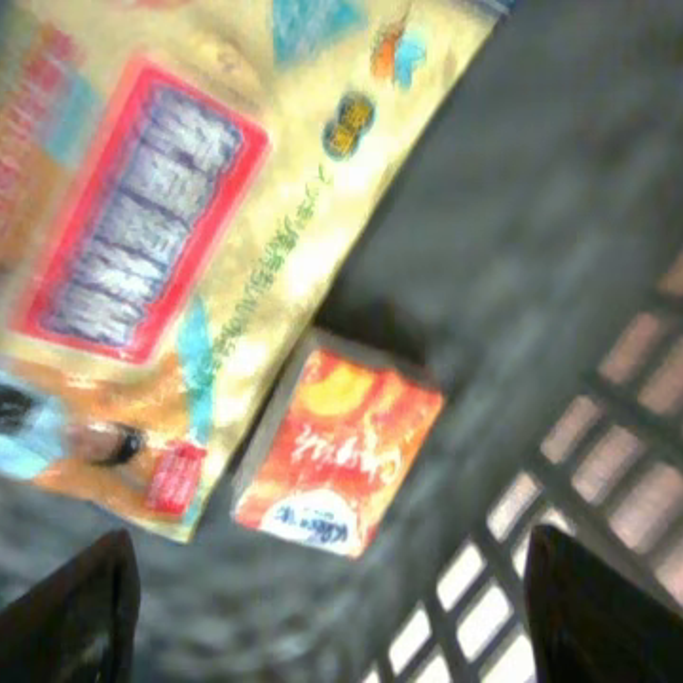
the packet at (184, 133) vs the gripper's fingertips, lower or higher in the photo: higher
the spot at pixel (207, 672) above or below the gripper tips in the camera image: below
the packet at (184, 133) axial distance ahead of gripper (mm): 117
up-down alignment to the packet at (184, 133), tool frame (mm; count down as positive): -48
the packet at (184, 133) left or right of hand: left
